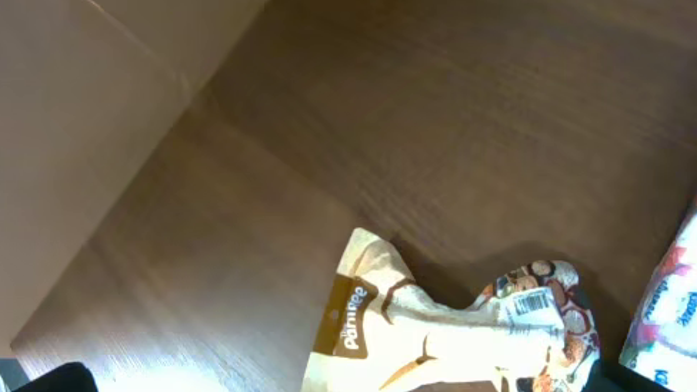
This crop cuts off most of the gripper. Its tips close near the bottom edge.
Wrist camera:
<question>Along the approach vector, what's the offset from the TCP to the tan snack bag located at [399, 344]? Answer in inches. Just the number.</question>
<answer>8.3</answer>
<question>Relative to my fingertips, how far to the side is the tan snack bag? Answer in inches.</question>
<answer>1.3 to the right</answer>
